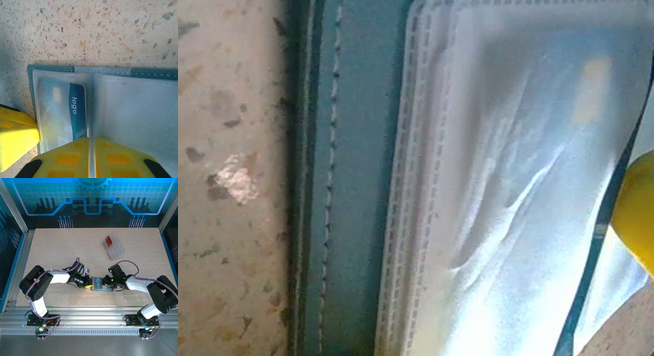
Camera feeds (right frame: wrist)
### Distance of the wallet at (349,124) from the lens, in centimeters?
6.8 cm

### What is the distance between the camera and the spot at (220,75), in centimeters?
5.8 cm

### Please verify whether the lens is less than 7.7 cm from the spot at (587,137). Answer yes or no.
No

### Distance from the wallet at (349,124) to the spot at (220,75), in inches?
0.7 in

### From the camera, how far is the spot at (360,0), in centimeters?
6.2 cm

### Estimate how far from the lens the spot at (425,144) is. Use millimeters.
76 mm

